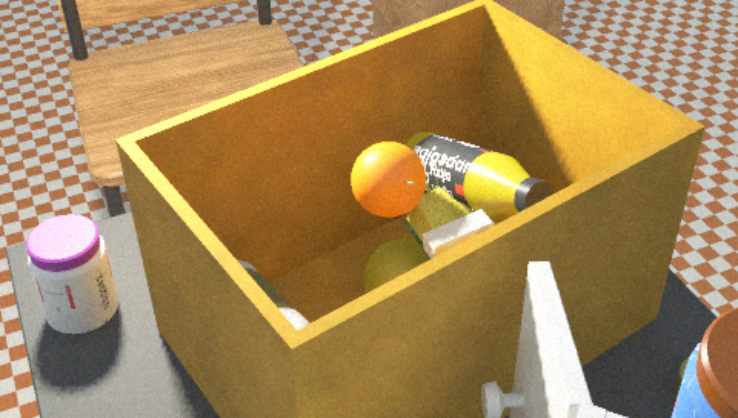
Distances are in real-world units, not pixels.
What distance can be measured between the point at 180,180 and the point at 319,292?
0.20m

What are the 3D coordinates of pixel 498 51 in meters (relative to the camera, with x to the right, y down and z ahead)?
(0.124, -0.150, 0.906)

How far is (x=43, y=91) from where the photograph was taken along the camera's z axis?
2.62 metres

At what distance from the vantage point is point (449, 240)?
0.75m

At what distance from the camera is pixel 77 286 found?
843mm

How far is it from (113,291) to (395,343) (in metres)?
0.35

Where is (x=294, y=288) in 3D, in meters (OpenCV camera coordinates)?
(-0.071, 0.076, 0.922)

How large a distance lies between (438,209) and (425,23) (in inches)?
7.29

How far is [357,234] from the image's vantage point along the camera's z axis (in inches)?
38.20

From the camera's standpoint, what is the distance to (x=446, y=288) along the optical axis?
650mm

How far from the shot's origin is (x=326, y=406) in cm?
64.1

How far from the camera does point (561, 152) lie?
0.89 m

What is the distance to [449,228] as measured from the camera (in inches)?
30.08

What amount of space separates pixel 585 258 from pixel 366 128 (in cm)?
25.1
